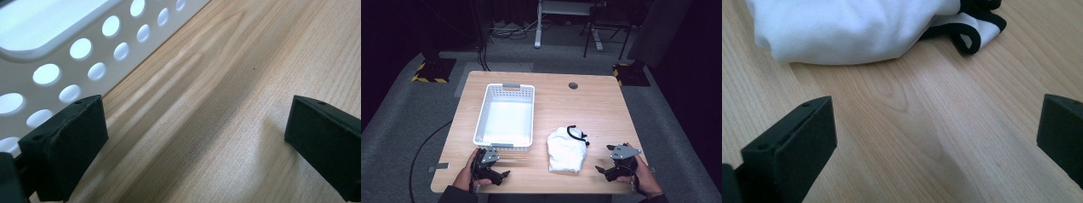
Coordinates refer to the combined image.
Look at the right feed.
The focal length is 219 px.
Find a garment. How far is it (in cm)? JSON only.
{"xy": [854, 12], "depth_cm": 12.5}
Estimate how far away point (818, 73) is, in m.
0.140
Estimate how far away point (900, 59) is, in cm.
15.6
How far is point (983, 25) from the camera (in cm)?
16.6
